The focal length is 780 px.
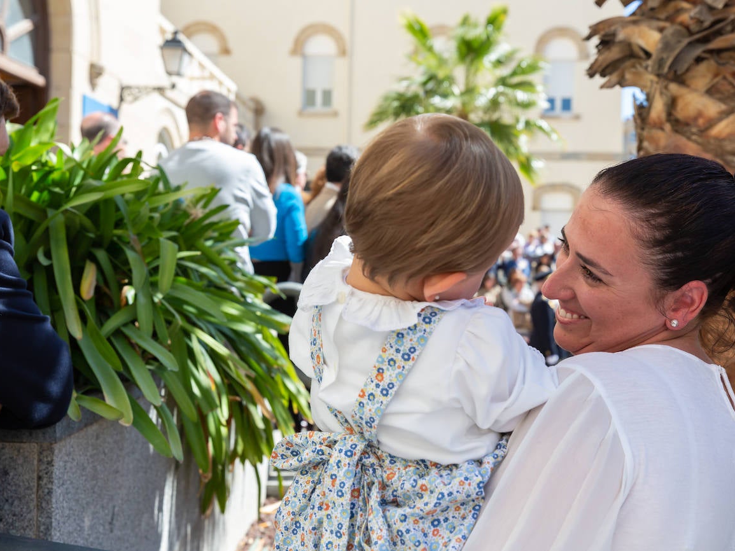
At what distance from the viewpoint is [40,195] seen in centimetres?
252

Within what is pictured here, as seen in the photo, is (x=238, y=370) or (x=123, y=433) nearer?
(x=123, y=433)

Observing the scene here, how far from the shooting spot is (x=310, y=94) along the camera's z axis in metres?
25.3

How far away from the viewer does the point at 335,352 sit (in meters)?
1.49

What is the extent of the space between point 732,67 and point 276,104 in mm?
23003

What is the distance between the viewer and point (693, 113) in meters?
3.04

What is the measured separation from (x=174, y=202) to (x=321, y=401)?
1781mm

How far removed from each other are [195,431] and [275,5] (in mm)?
24246

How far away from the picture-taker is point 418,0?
24716mm

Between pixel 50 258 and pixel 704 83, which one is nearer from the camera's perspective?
pixel 50 258

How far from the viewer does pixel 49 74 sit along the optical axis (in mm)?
9852

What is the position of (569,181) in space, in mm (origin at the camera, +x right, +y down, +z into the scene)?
(6517, -3052, 24960)

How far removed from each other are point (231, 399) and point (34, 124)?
4.16ft

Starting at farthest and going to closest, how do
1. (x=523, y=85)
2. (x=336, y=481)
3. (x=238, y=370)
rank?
1. (x=523, y=85)
2. (x=238, y=370)
3. (x=336, y=481)

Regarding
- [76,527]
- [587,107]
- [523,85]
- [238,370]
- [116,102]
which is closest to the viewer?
[76,527]

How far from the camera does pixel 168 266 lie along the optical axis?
2426mm

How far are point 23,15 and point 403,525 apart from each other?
9.74 metres

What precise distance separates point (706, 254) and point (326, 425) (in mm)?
809

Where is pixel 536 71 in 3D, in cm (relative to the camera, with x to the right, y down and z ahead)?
(412, -496, 1882)

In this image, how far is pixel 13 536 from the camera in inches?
55.5

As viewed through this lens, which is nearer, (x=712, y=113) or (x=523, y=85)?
(x=712, y=113)

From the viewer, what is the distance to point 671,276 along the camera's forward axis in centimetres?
149

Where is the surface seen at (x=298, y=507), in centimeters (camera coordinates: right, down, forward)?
(-13, 45, 152)
